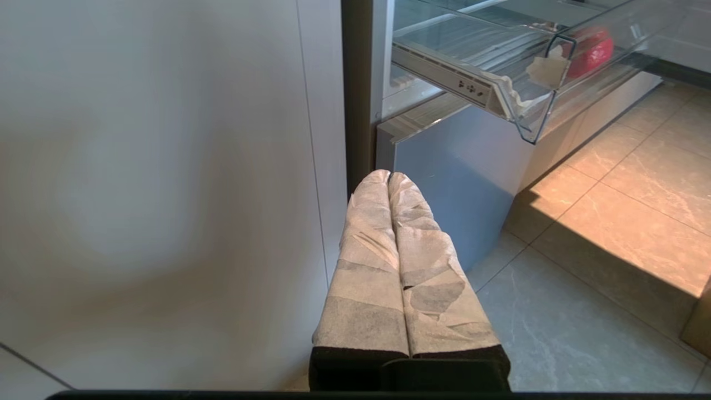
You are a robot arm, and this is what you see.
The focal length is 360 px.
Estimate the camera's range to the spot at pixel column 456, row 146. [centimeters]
I'd estimate 72.2 centimeters.

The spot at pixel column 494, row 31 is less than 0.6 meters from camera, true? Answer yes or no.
no

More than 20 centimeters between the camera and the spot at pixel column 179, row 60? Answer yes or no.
yes

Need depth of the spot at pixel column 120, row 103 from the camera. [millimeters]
Around 372 millimeters.

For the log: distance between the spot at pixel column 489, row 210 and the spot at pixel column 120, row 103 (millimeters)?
I get 974 millimeters.

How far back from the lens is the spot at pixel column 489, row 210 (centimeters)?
109.2 centimeters or so.

